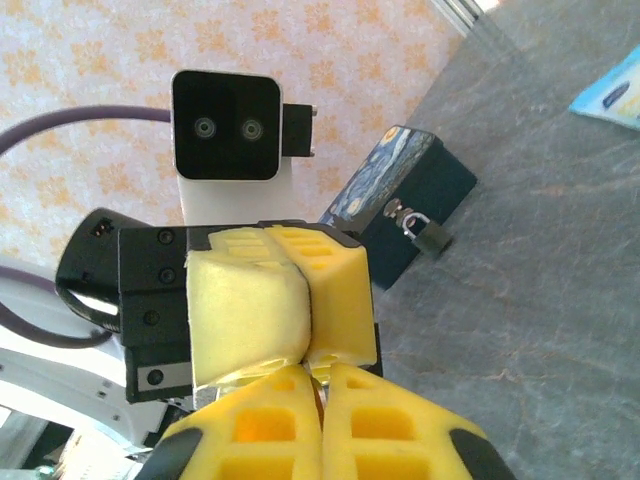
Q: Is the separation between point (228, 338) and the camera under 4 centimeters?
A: Nope.
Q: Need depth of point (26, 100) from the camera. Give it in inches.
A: 23.0 inches.
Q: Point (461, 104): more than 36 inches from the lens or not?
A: Nope.
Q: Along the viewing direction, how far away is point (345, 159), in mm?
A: 746 millimeters.
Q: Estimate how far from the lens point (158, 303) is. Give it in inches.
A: 5.7 inches.
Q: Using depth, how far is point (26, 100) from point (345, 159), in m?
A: 0.519 meters.
